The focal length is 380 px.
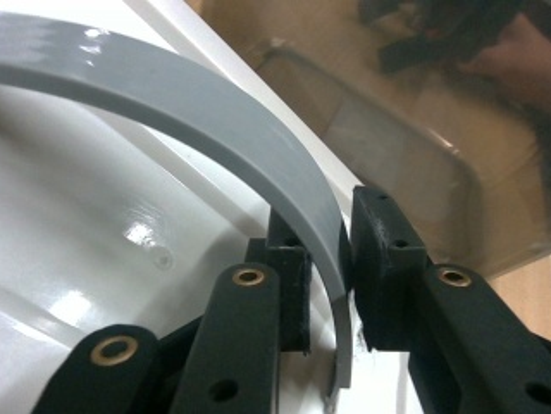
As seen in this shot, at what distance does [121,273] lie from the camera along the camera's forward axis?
121mm

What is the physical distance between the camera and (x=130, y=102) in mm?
68

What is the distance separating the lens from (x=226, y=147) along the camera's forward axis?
0.074 meters

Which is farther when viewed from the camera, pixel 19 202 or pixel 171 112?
pixel 19 202

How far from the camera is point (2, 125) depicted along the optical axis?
121 mm

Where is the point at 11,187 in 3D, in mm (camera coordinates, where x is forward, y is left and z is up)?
(115, 78, 6)

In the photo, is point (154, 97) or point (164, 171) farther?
point (164, 171)

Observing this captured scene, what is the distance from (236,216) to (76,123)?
0.071 meters

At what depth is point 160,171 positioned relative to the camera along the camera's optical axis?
15.9 centimetres

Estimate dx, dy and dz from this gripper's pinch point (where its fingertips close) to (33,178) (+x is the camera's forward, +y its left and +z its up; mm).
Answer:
(9, 92, 17)

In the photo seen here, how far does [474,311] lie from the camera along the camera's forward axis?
0.063m

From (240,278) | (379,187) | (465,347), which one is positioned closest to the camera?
(465,347)

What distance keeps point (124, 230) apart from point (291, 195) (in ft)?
0.250

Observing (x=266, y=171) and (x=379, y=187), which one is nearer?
(x=266, y=171)

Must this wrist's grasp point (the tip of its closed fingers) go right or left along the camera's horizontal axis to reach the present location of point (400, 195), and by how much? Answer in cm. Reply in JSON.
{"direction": "right", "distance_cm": 6.2}

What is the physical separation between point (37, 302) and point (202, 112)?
0.222 feet

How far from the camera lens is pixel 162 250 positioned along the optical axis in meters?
0.137

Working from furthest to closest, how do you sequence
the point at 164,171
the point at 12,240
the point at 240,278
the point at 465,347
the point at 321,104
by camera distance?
the point at 321,104 → the point at 164,171 → the point at 12,240 → the point at 240,278 → the point at 465,347

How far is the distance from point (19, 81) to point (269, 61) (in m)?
0.215

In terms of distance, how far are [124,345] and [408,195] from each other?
204mm

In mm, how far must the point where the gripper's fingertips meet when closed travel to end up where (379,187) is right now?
125

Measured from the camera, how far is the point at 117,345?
6.1 centimetres

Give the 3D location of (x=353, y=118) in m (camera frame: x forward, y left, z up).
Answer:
(0.257, -0.055, 0.062)

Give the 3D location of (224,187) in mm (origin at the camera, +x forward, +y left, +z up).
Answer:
(167, 22, 9)

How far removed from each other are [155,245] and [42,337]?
0.047 metres

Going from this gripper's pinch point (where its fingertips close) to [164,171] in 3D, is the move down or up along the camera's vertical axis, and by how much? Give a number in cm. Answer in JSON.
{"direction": "up", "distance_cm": 2.2}

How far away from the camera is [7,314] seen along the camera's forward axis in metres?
0.095
